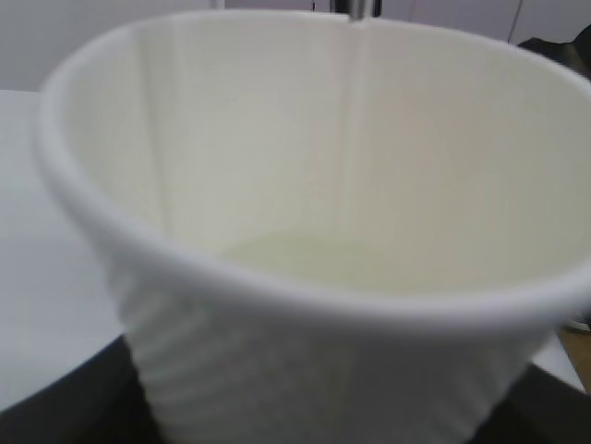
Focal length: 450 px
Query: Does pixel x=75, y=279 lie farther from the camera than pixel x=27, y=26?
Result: No.
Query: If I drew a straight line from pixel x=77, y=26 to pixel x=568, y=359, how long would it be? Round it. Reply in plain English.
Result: approx 27 inches
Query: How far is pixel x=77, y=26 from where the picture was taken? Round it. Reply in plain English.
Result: 25 inches from the camera.
